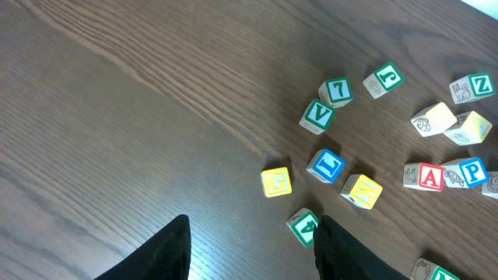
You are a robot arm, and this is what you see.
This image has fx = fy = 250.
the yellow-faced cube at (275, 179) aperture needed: 3.2 centimetres.
